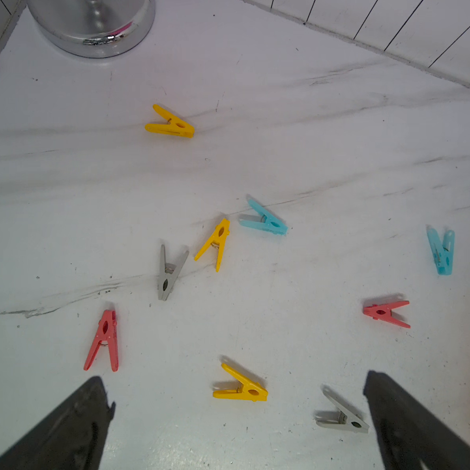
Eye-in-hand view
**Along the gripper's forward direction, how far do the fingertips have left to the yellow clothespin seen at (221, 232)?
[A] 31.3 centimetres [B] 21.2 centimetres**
B

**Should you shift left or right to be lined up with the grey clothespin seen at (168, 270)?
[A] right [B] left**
B

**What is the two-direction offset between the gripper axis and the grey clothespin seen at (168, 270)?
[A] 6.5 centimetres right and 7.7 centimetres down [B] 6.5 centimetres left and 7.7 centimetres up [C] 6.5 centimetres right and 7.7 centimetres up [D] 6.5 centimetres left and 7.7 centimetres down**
D

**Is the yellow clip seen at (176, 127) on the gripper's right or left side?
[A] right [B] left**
B

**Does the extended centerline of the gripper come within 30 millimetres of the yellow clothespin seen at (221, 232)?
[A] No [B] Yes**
A

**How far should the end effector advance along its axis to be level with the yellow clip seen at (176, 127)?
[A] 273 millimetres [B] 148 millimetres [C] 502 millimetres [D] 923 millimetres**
A

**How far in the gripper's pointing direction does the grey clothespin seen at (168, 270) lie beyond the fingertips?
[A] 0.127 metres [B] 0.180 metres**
B

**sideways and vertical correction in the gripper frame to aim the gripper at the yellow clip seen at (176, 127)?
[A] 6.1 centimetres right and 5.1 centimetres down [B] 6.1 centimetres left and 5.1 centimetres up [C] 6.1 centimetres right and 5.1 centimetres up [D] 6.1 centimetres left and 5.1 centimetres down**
B

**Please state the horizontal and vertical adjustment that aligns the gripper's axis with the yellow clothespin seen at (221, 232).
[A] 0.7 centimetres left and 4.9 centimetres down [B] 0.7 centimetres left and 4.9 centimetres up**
A

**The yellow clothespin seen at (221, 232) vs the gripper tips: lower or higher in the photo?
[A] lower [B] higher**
B

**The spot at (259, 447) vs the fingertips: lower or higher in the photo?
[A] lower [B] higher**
A

